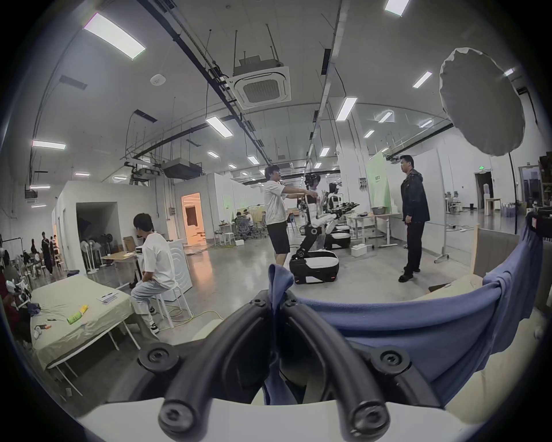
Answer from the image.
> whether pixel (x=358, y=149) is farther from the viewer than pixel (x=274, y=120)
Nope
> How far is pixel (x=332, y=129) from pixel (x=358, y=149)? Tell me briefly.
Straight-line distance, pixel (x=332, y=129) to pixel (x=358, y=149): 1.6 m.
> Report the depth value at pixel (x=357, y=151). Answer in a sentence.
From the viewpoint of this photo, pixel (x=357, y=151) is 5.3 m away.
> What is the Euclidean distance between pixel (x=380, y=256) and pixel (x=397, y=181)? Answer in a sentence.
Taking depth into account, pixel (x=380, y=256) and pixel (x=397, y=181) are 1.8 m apart.
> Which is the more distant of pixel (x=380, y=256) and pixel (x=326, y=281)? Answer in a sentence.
Between pixel (x=380, y=256) and pixel (x=326, y=281), the one lying at greater depth is pixel (x=380, y=256).
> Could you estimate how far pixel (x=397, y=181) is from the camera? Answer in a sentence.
Pixel (x=397, y=181) appears at a camera distance of 3.0 m.
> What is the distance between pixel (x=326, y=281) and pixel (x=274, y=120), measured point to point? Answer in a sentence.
The actual distance between pixel (x=326, y=281) and pixel (x=274, y=120) is close to 6.9 m.
